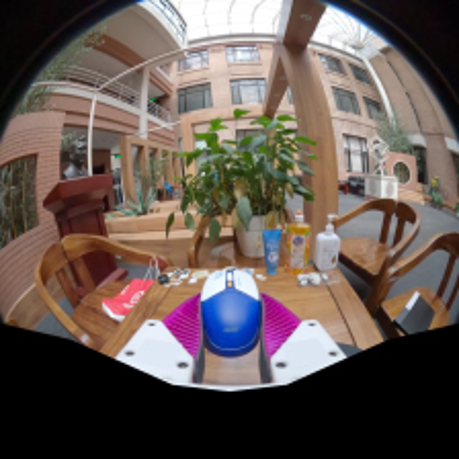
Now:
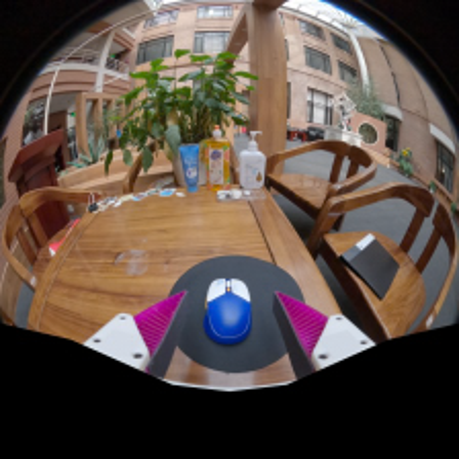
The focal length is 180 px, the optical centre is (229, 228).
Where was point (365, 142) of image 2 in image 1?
[401, 183]
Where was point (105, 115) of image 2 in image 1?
[152, 165]
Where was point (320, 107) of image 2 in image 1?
[357, 154]
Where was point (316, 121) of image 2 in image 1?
[355, 170]
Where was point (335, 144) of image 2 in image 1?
[383, 202]
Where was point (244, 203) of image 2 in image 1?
[324, 289]
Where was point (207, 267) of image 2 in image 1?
hidden
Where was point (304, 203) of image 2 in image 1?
[361, 271]
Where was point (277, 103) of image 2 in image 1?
[328, 164]
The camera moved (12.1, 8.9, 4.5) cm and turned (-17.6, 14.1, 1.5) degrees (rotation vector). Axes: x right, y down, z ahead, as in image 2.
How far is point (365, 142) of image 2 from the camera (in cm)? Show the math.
Same point in image 1: (401, 183)
Lens distortion: too large to triangulate
Depth by eye ≈ 523.9 cm
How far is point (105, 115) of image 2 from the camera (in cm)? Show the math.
Same point in image 1: (152, 165)
Lens distortion: too large to triangulate
Depth by eye ≈ 374.6 cm
